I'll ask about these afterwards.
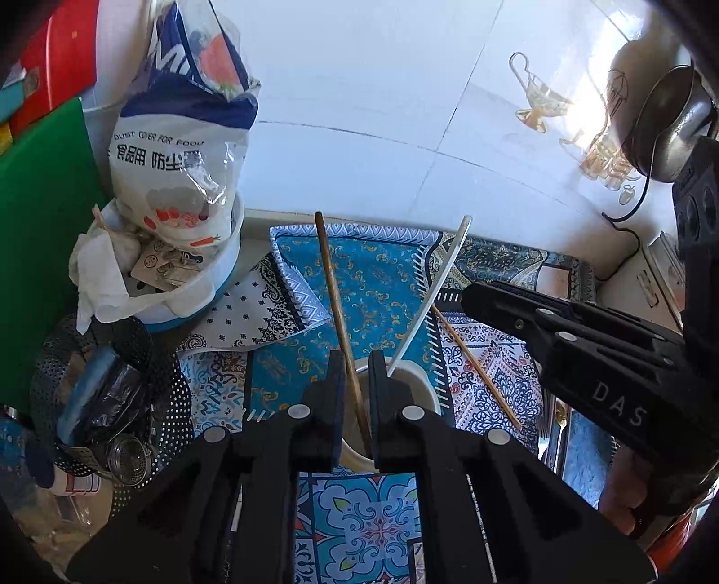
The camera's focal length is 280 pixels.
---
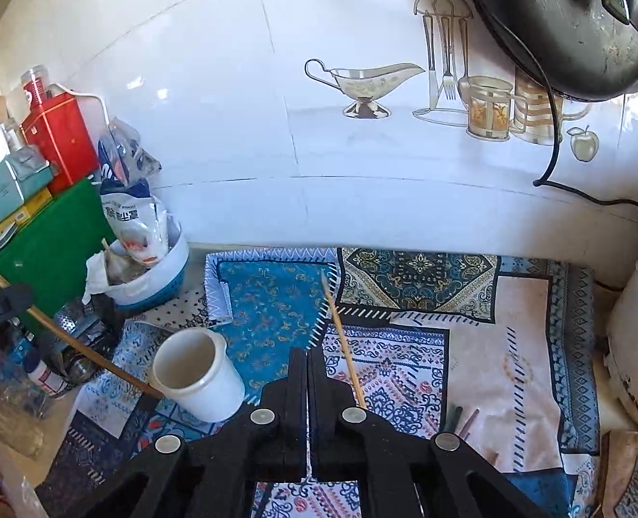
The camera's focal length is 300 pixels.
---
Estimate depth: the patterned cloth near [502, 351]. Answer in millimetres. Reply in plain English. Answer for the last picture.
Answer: It's about 333 mm away.
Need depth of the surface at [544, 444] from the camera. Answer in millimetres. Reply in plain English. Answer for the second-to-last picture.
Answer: The camera is 284 mm from the surface at [544, 444].
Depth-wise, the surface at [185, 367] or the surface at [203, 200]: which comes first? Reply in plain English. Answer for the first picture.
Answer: the surface at [203, 200]
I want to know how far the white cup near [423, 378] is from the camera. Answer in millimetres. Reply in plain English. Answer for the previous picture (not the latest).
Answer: Maybe 211 mm.
